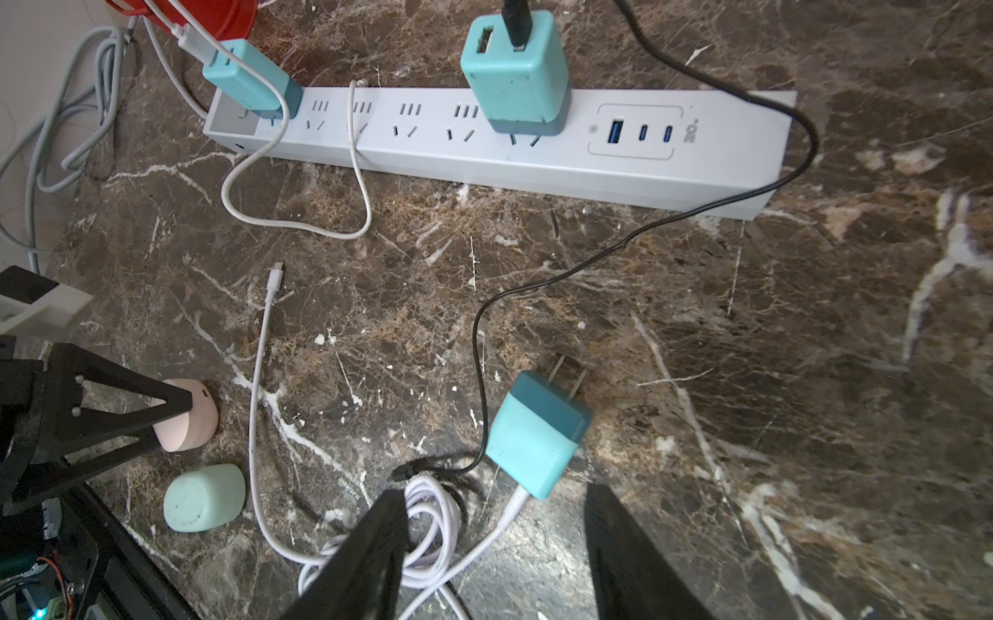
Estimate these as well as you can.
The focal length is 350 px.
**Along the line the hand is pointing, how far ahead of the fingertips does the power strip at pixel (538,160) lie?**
13.5 cm.

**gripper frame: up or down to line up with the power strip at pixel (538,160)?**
Up.

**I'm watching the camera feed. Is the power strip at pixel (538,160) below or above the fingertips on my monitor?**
Above.

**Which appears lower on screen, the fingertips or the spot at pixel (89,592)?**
The spot at pixel (89,592).

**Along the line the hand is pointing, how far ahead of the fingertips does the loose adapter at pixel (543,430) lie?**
6.2 cm.

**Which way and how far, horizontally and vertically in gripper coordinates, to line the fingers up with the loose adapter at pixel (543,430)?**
Right 2.2 cm / down 3.5 cm.

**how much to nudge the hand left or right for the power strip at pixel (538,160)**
Right 2.1 cm.

